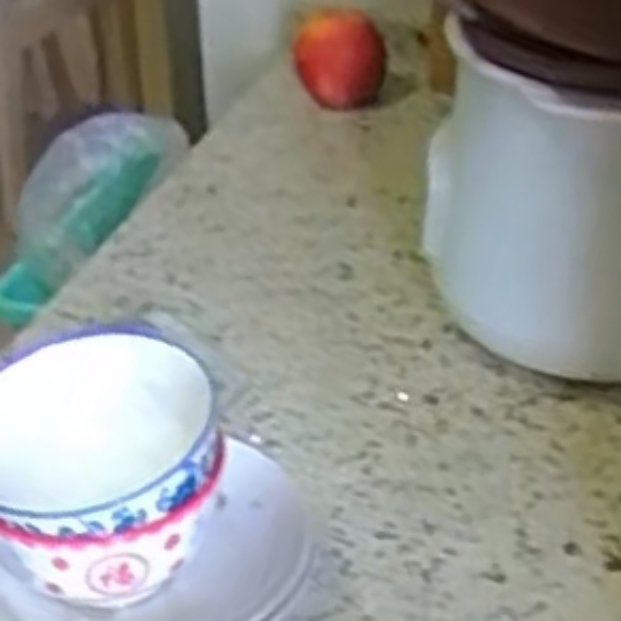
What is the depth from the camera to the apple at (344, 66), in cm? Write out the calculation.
Opposite edges: (337, 7), (337, 111)
Actual size across the view ~ 8.9 cm
Size in pixels = 111 - 7 = 104 px
Focal length ~ 1280 px
Depth = focal length * actual size / size in pixels = 1280 * 8.9 / 104 = 109.5 cm
